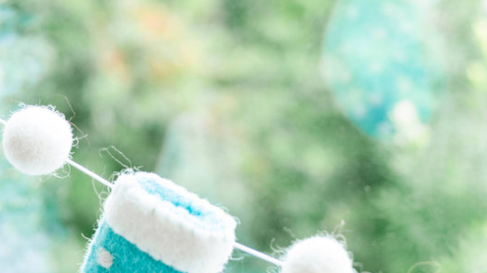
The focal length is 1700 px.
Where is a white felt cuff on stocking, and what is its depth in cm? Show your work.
Location: (171, 223)
Edge pixels: (110, 191), (230, 256)
Span in pixels = sqrt((230 - 110)^2 + (256 - 191)^2) = 136 px
True span ≈ 3.9 cm
Depth = focal length * true span / span in pixels = 1700 * 3.9 / 136 = 48.8 cm
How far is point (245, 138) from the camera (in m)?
0.64
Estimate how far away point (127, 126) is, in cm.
66.6
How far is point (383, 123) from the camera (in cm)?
61.5
